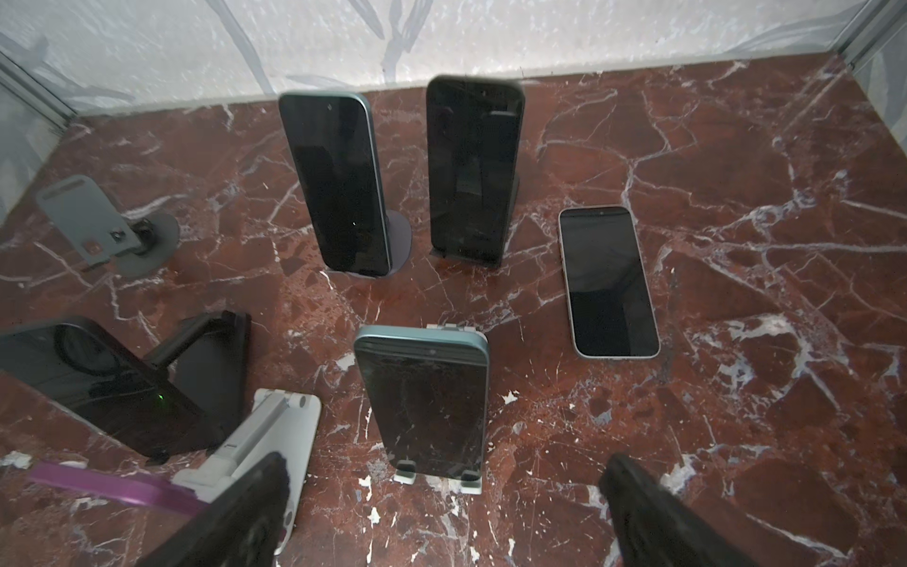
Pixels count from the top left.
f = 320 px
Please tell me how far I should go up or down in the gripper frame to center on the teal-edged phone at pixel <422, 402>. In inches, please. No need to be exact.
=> In gripper coordinates, the vertical correction needed to align with the teal-edged phone at pixel <422, 402> is 2 inches down.
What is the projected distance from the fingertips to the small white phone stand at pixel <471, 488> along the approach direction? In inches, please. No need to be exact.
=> About 3 inches, forward only.
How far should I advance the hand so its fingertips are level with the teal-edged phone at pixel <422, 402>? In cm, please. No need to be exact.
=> That'd be 8 centimeters.
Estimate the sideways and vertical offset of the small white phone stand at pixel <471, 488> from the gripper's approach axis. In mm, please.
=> Move 24 millimeters to the right and 147 millimeters down.
